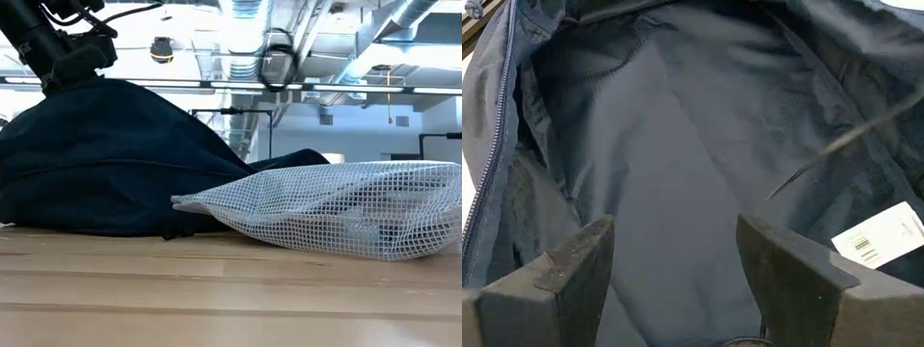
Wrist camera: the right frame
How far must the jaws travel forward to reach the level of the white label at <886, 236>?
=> ~0.102 m
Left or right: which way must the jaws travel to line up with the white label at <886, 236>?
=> right
